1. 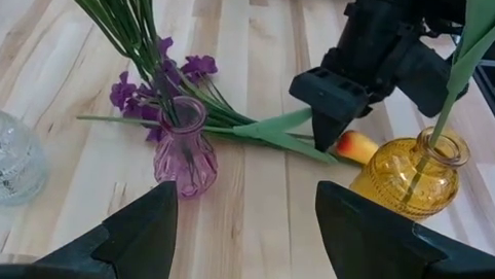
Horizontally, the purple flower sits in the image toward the left.
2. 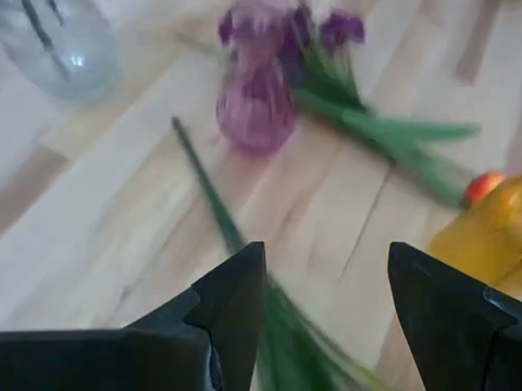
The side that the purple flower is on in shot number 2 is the right.
